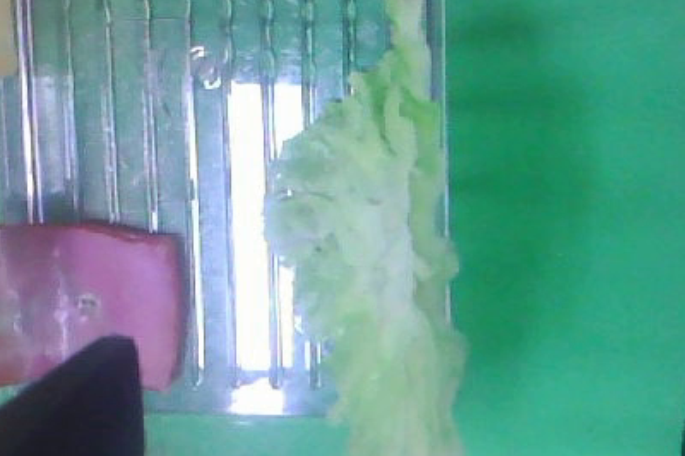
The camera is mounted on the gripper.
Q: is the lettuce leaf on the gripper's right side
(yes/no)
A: No.
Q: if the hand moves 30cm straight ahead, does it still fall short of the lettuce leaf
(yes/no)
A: No.
